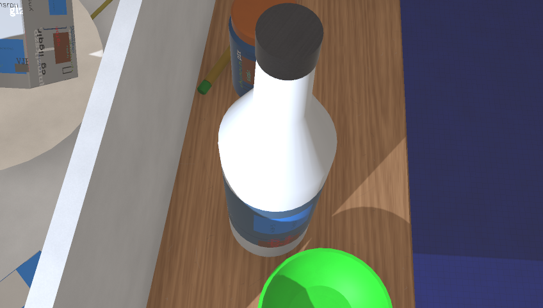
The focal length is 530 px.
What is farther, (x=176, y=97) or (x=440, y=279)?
(x=440, y=279)

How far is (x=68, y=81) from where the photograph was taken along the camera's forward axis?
0.55 metres

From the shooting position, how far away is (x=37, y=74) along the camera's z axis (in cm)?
39.9

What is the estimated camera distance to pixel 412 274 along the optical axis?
49.5cm

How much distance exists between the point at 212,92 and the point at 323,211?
0.17m

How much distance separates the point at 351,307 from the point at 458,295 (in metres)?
0.90

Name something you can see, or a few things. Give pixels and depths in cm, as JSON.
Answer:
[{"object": "bottle", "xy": [278, 136], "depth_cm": 29.1}]

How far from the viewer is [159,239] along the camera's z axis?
491 mm

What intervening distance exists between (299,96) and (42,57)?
240 millimetres

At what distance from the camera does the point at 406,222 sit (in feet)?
1.69

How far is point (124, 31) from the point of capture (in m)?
0.33

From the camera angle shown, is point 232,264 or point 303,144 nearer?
point 303,144

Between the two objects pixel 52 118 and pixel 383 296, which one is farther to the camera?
pixel 52 118

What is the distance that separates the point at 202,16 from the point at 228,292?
0.895 ft

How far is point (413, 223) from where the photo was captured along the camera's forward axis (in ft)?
4.38

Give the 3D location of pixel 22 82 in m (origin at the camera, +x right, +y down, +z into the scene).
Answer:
(-0.183, -0.052, 0.391)

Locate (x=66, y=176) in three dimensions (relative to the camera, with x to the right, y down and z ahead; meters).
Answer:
(-0.112, 0.012, 0.289)

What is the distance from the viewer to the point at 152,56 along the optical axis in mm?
376
